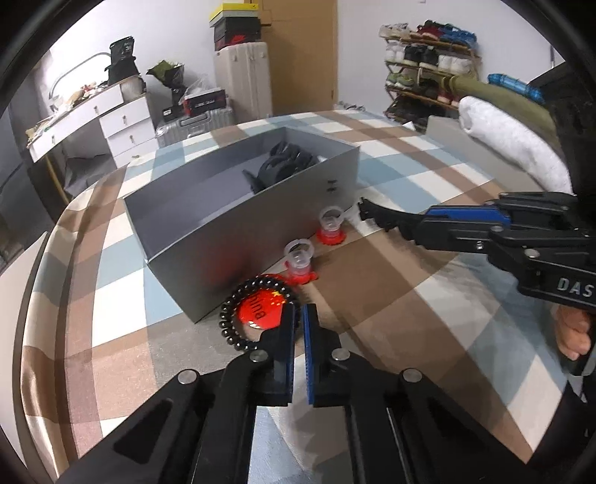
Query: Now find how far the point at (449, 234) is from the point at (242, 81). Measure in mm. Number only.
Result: 1565
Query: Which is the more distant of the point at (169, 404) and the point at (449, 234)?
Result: point at (449, 234)
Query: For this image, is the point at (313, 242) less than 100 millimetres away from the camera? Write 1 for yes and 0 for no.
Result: 0
